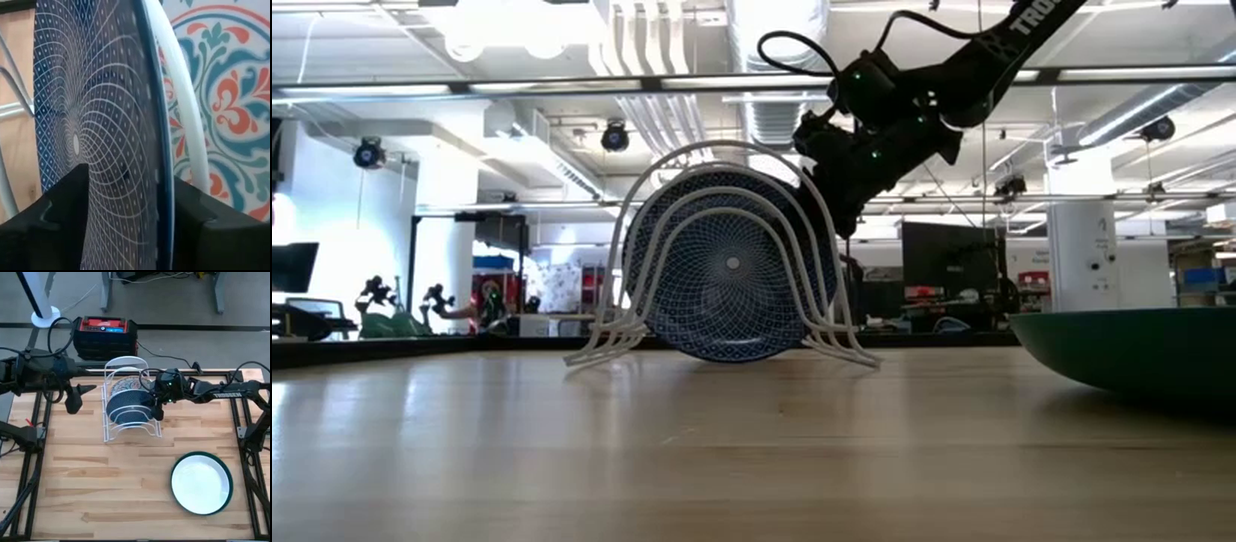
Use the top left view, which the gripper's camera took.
Which one is closer up, point (x=148, y=85) or point (x=263, y=157)? Answer in a sentence.
The closer one is point (x=148, y=85).

Distance of the white floral dish seen at (x=244, y=97) from the lens? Tell me briefly.
About 11.8 centimeters.

Point (x=19, y=132) is further than point (x=155, y=86) by how much? Tell me briefly.
Roughly 20.3 centimeters.

How far off is point (x=163, y=36) from the white floral dish seen at (x=244, y=97)? Answer in a sentence.
I'd say 5.7 centimeters.

Determine the distance from point (x=165, y=221) to point (x=263, y=157). Answer in a sentence.
They're about 6.9 centimeters apart.

